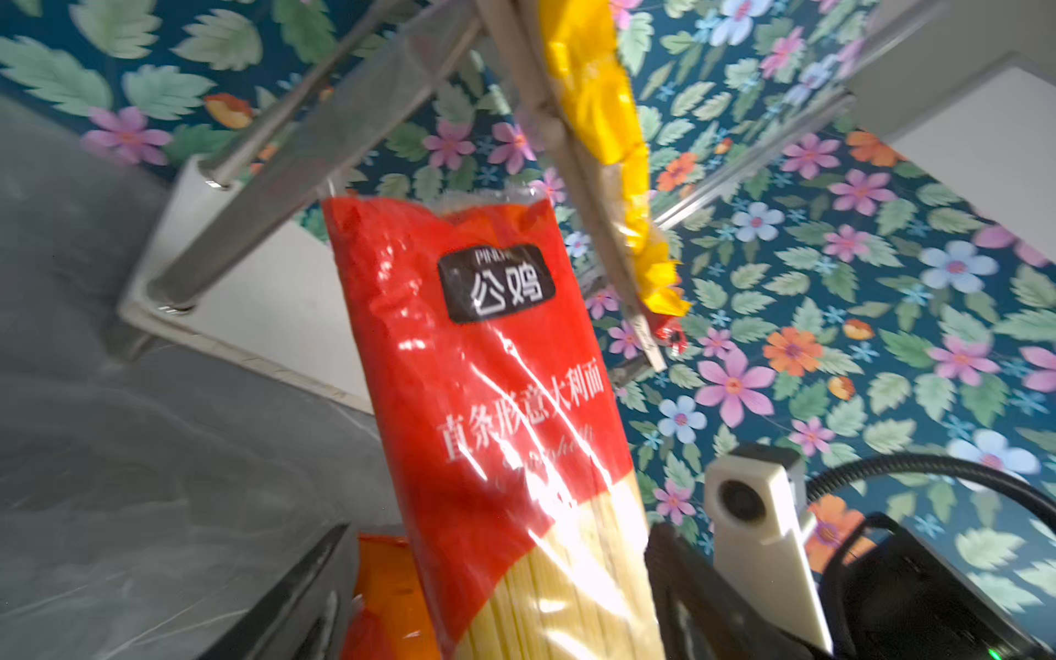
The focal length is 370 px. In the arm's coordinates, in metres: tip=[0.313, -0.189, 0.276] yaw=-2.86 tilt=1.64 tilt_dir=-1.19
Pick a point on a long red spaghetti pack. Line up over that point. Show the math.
Long red spaghetti pack: at (502, 372)
Spot straight below the gripper: below the picture
Gap right in the picture ≈ -0.016 m
Gap up in the picture ≈ 0.057 m
Picture right, in the arm's axes = (cos(yaw), sin(yaw)) = (cos(-2.86), sin(-2.86)) = (-0.961, -0.278)
Picture up, in the arm's axes = (-sin(yaw), cos(yaw)) = (0.278, -0.961)
Move = gap right · picture right + gap up · picture up = -0.016 · (-0.961, -0.278) + 0.057 · (0.278, -0.961) = (0.031, -0.050) m
New position = tip + move = (0.313, -0.189) + (0.031, -0.050) = (0.344, -0.239) m
Distance to move = √(0.031² + (-0.050)²) = 0.059 m
Lined up before moving (within 0.02 m)? 0.059 ≥ 0.02, so no
